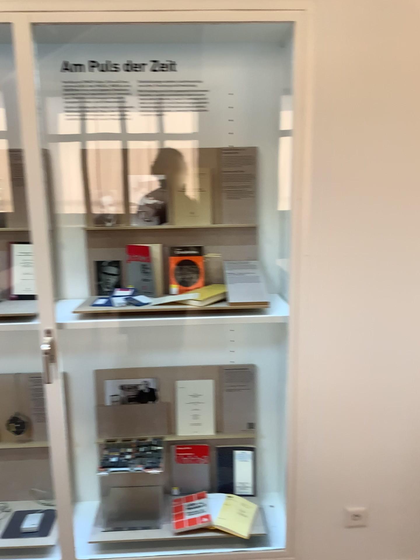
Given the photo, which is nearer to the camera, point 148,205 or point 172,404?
point 148,205

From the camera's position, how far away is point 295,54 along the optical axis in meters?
1.50

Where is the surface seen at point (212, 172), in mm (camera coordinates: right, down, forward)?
(13, -416, 1911)

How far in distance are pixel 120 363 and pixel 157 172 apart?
85 centimetres

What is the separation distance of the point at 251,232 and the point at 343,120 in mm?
604

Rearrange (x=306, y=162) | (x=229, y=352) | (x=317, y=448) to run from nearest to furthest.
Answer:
(x=306, y=162)
(x=317, y=448)
(x=229, y=352)

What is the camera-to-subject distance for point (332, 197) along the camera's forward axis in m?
1.60

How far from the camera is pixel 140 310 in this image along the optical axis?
5.59 feet

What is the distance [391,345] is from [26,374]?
59.3 inches

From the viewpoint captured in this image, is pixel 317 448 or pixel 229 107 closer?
pixel 317 448

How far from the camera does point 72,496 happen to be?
2055 mm

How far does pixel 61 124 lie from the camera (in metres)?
1.86

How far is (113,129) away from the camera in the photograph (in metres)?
1.88

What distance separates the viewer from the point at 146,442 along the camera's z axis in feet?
6.78

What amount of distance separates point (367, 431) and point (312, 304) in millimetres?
556

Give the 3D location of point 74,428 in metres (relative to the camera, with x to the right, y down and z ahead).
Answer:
(-0.61, 0.70, 2.09)

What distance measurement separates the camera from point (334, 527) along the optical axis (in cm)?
185

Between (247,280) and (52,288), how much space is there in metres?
0.83

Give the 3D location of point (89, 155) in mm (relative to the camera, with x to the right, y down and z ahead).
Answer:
(-484, -480, 1882)

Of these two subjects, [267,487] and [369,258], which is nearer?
[369,258]

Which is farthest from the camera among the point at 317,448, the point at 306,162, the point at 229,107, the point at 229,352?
the point at 229,352

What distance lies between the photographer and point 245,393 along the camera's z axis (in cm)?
209

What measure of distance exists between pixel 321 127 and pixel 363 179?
0.23 metres
